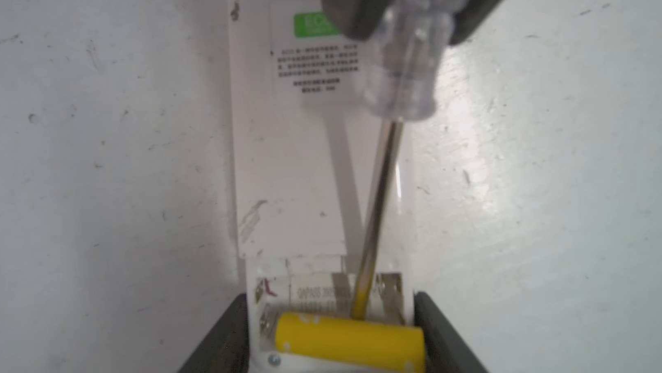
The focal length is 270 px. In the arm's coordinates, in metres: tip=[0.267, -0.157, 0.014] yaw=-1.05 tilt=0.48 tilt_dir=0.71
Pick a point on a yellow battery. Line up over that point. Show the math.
Yellow battery: at (384, 346)
Going straight down, the gripper lands at: (324, 309)
Error right in the picture ≈ 0.018 m
Error up in the picture ≈ 0.000 m
Picture right, in the arm's axes = (cos(yaw), sin(yaw)) = (cos(-1.05), sin(-1.05)) = (0.498, -0.867)
Picture up, in the arm's axes = (-sin(yaw), cos(yaw)) = (0.867, 0.498)
Move = error right × picture right + error up × picture up = 0.018 × (0.498, -0.867) + 0.000 × (0.867, 0.498) = (0.009, -0.016) m
Goal = tip + move = (0.267, -0.157) + (0.009, -0.016) = (0.276, -0.173) m
Distance to move = √(0.009² + (-0.016)²) = 0.018 m
Lined up before moving (within 0.02 m)? 0.018 < 0.02, so yes
